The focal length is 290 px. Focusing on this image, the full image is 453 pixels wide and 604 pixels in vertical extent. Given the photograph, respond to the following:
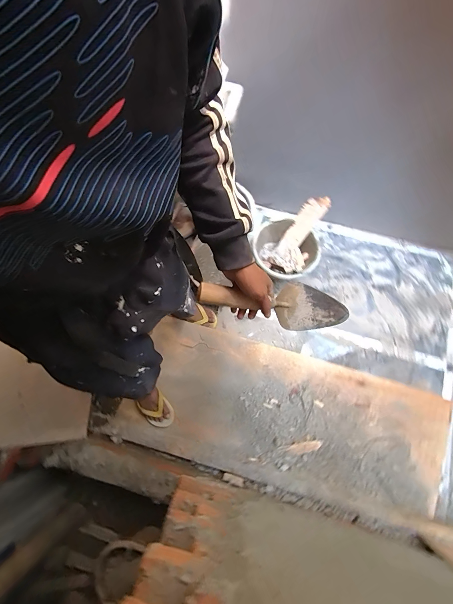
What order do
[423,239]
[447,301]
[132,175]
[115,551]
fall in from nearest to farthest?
[132,175] → [115,551] → [447,301] → [423,239]

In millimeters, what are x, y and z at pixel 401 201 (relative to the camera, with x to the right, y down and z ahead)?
(841, -480, 1408)

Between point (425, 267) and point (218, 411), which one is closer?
point (218, 411)

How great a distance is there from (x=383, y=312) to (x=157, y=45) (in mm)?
1340

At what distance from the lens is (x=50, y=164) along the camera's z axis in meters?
0.194

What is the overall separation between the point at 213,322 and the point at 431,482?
100.5cm

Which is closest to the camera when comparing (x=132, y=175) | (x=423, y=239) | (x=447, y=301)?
(x=132, y=175)

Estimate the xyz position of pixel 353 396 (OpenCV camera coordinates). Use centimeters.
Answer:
(49.2, 36.8, 114.2)

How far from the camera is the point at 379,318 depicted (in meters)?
1.284

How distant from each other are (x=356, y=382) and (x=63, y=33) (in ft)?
4.096

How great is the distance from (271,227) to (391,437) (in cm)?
94.7

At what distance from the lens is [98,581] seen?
101.4 centimetres

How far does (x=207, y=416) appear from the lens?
3.868 feet

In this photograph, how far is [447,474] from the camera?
1.091 meters

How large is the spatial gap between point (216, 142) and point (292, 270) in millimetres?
971

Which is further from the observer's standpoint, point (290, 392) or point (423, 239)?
point (423, 239)

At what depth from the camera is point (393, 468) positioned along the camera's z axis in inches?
42.25

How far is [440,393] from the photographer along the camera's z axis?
1.146 metres

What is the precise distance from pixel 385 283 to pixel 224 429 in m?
0.958

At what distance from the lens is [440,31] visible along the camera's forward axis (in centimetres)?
72.4

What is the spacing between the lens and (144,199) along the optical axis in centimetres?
26.3

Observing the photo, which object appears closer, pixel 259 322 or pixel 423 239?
pixel 259 322

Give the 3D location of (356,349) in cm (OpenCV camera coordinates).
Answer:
(55.0, 20.2, 124.1)
